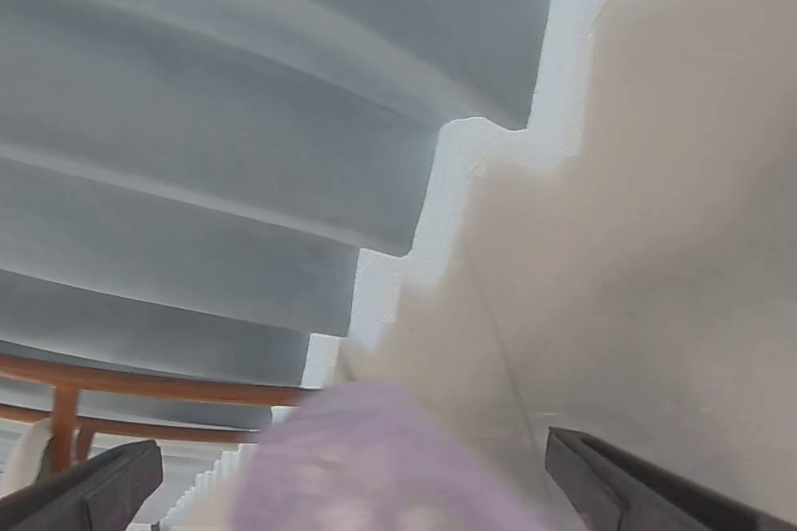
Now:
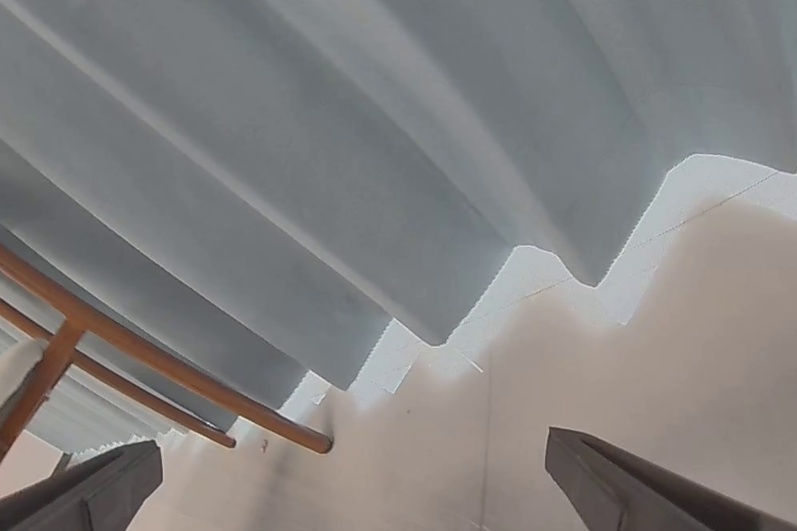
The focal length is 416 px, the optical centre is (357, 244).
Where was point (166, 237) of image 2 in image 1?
[110, 267]
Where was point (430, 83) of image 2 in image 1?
out of view
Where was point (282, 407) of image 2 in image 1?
[303, 380]
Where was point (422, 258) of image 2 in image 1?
[354, 176]
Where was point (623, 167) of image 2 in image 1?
[505, 0]
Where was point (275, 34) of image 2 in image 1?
[114, 25]
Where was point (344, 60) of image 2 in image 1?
[190, 19]
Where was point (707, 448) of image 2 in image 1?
[705, 234]
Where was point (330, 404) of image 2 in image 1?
[344, 357]
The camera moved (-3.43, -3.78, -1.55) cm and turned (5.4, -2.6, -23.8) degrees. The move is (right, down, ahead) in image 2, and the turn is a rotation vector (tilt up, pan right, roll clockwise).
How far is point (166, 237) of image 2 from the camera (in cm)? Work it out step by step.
Match in image 1: (110, 267)
Lens distortion: too large to triangulate
Depth by eye ≈ 47.2 cm
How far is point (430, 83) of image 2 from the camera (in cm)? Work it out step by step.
Match in image 1: out of view, so can't triangulate
Depth by eye ≈ 27.2 cm
